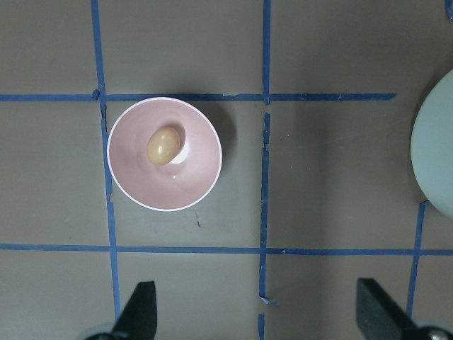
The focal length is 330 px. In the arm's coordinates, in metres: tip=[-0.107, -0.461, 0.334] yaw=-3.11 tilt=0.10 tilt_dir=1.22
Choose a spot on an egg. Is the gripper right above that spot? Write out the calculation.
Egg: pixel (164, 144)
Going straight down, the gripper lands at: (245, 164)
Gap right in the picture ≈ -0.112 m
Gap up in the picture ≈ 0.036 m
Picture right, in the arm's axes = (cos(yaw), sin(yaw)) = (cos(-3.11), sin(-3.11)) = (-1.000, -0.032)
Picture up, in the arm's axes = (-sin(yaw), cos(yaw)) = (0.032, -1.000)
Move = gap right · picture right + gap up · picture up = -0.112 · (-1.000, -0.032) + 0.036 · (0.032, -1.000) = (0.113, -0.032) m
Target = tip + move = (-0.107, -0.461) + (0.113, -0.032) = (0.006, -0.493) m
Distance to move = √(0.113² + (-0.032)²) = 0.117 m
Lined up (within 0.02 m)? 0.117 ≥ 0.02, so no
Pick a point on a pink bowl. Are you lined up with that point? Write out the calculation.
Pink bowl: pixel (172, 187)
Going straight down, the gripper lands at: (245, 164)
Gap right in the picture ≈ -0.106 m
Gap up in the picture ≈ -0.028 m
Picture right, in the arm's axes = (cos(yaw), sin(yaw)) = (cos(-3.11), sin(-3.11)) = (-1.000, -0.032)
Picture up, in the arm's axes = (-sin(yaw), cos(yaw)) = (0.032, -1.000)
Move = gap right · picture right + gap up · picture up = -0.106 · (-1.000, -0.032) + (-0.028) · (0.032, -1.000) = (0.105, 0.031) m
Target = tip + move = (-0.107, -0.461) + (0.105, 0.031) = (-0.002, -0.430) m
Distance to move = √(0.105² + 0.031²) = 0.109 m
Lined up (within 0.02 m)? 0.109 ≥ 0.02, so no
